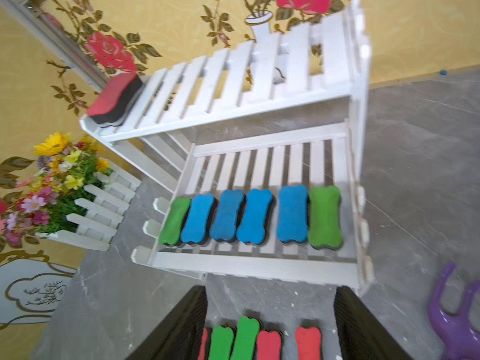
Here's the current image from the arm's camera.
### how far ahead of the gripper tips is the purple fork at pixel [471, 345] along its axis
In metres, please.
0.077 metres along the approach axis.

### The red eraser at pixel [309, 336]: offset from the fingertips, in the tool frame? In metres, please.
The TCP reaches the red eraser at pixel [309, 336] after a tool-frame translation of 0.061 metres right, 0.231 metres down and 0.107 metres forward.

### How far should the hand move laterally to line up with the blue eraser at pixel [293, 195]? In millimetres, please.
34 millimetres right to line up with the blue eraser at pixel [293, 195].

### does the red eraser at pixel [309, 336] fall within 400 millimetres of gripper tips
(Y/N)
Y.

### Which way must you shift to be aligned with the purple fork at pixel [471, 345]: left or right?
My answer: right.

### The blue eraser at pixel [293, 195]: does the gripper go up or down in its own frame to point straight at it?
For pointing at the blue eraser at pixel [293, 195], the required vertical shift in the end effector's frame is down.

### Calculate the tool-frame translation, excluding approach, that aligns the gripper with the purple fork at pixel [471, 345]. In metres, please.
To center the purple fork at pixel [471, 345] on the tool axis, the gripper moves 0.251 metres right and 0.191 metres down.

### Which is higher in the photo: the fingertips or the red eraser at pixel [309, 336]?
The fingertips are higher in the photo.

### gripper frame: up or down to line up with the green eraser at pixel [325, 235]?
In the gripper frame, the vertical direction toward the green eraser at pixel [325, 235] is down.

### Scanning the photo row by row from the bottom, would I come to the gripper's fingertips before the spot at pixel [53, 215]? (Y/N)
Y.

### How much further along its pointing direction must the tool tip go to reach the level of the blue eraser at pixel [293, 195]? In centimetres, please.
Around 16.5 centimetres to go.

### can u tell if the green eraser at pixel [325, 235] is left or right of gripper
The green eraser at pixel [325, 235]? right.

